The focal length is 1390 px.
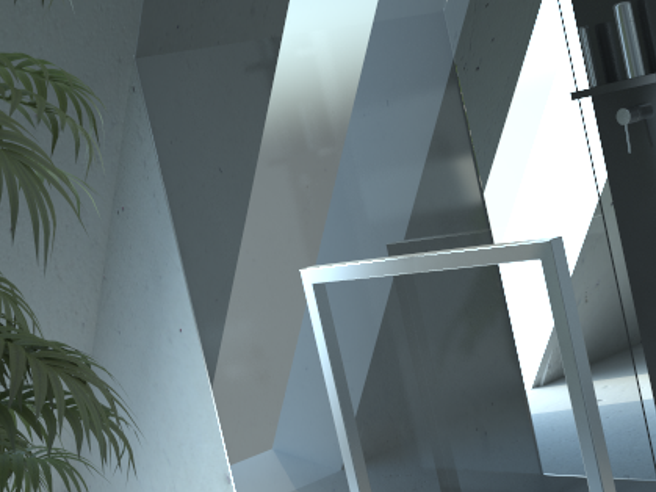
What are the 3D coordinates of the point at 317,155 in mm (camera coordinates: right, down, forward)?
(-21, -176, 2717)

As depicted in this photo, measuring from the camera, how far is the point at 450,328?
254 cm

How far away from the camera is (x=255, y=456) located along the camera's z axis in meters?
3.10

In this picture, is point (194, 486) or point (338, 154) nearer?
point (338, 154)

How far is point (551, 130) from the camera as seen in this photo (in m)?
2.26

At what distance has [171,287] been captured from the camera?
3.21 meters

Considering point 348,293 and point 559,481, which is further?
point 348,293

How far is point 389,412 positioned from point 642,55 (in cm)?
111

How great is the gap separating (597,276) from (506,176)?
0.24 meters

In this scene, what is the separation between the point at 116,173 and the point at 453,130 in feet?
3.66

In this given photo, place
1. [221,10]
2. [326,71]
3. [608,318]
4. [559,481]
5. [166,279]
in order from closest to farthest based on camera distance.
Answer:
1. [608,318]
2. [559,481]
3. [326,71]
4. [221,10]
5. [166,279]

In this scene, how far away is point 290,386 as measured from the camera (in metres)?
2.94

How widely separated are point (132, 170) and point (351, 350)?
0.78 m

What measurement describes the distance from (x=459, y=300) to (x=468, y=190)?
21 cm

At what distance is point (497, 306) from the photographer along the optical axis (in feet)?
7.99

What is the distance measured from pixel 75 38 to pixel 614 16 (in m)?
1.25

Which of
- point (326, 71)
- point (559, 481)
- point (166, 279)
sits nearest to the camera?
point (559, 481)

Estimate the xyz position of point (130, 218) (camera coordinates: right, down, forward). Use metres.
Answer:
(-0.47, -0.06, 3.28)

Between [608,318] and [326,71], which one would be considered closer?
[608,318]

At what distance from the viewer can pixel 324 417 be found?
2.88m

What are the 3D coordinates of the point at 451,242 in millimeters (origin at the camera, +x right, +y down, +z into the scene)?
(221, -7, 2486)

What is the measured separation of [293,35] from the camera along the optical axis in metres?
2.69

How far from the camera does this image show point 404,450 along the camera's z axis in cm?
271
